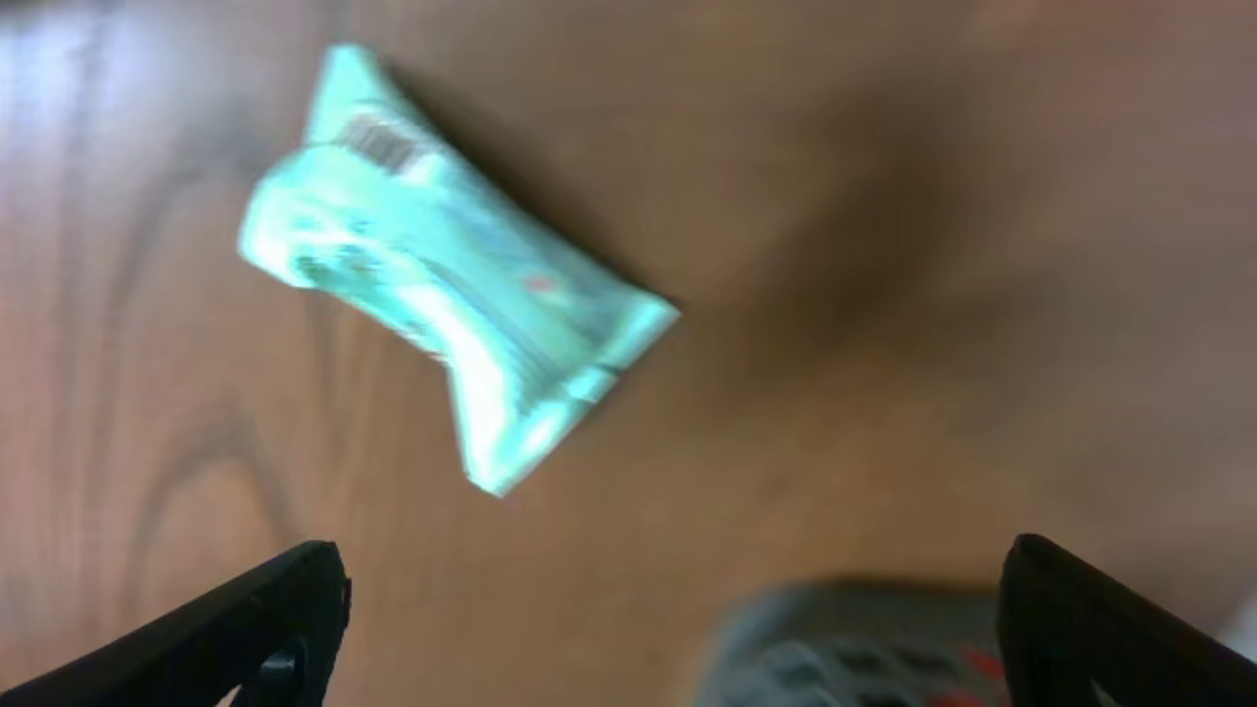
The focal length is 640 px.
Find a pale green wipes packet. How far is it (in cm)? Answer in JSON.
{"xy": [382, 224], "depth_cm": 16.5}
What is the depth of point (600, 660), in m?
0.325
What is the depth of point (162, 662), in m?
0.061
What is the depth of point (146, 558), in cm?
25.8
